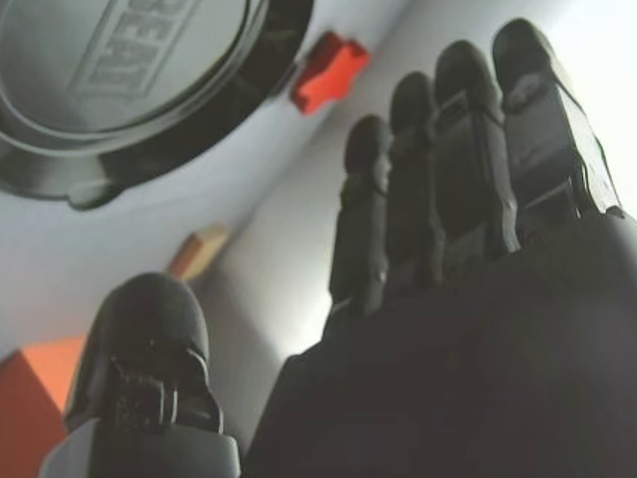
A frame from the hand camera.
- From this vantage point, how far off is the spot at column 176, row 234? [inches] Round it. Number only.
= 14
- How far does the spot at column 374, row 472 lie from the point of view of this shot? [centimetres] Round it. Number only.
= 7
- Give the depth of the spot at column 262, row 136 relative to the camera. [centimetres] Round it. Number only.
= 31
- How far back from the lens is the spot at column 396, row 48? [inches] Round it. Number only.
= 12
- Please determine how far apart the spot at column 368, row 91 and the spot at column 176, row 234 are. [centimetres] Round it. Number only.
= 17
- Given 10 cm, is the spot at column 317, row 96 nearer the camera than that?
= No.
